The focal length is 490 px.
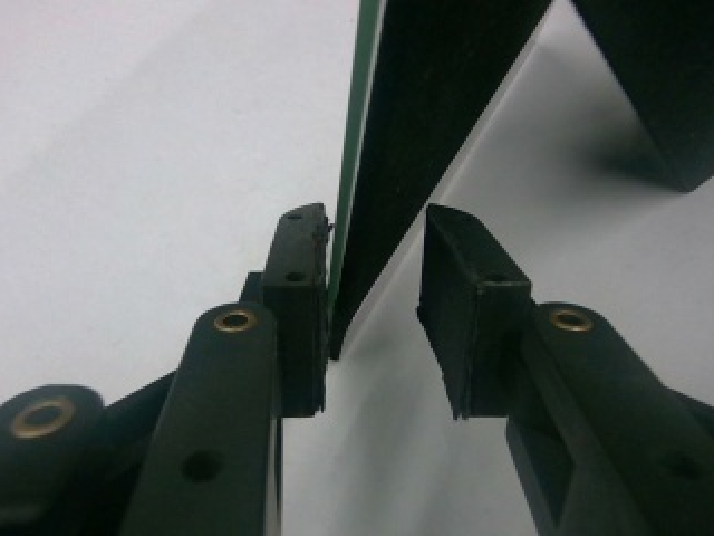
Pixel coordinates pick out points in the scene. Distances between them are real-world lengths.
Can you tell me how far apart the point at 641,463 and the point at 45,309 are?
6.52 inches

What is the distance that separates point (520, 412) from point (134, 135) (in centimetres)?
18.4

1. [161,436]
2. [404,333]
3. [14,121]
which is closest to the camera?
[161,436]

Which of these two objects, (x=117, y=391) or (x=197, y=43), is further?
(x=197, y=43)

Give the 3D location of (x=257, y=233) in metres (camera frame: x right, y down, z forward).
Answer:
(-0.033, -0.012, 0.162)

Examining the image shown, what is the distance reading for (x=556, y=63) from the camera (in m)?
0.194

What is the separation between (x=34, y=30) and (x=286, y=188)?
0.649 ft

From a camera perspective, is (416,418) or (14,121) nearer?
(416,418)

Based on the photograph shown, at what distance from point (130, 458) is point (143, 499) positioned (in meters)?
0.017

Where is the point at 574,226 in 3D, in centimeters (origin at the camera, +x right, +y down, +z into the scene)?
(6.7, -1.3, 15.0)

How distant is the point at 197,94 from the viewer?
0.682ft

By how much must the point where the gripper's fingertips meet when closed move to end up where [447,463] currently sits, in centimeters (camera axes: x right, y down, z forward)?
(1.9, 5.1, 0.8)

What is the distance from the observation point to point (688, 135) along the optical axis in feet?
0.427

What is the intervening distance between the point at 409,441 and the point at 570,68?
158 millimetres

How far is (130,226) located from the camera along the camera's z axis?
0.170 m

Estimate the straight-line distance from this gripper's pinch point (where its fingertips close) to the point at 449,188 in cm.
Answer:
6.7

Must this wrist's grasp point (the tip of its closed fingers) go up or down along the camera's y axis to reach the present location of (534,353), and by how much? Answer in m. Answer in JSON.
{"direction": "down", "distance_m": 0.018}

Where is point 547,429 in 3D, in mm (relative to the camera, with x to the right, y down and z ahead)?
(29, 24, 73)

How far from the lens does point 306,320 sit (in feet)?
0.268

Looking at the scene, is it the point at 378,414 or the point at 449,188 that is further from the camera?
the point at 449,188

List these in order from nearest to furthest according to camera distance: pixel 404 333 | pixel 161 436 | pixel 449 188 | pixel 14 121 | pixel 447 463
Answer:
pixel 161 436 < pixel 447 463 < pixel 404 333 < pixel 449 188 < pixel 14 121

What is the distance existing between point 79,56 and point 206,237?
147 millimetres

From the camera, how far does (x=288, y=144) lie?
185 millimetres

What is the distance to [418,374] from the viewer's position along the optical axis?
0.424 feet

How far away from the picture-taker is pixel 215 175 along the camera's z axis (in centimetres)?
17.9

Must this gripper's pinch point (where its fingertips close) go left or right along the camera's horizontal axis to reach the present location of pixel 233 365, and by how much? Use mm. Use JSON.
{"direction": "left", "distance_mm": 19}

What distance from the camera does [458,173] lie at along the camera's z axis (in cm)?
16.8
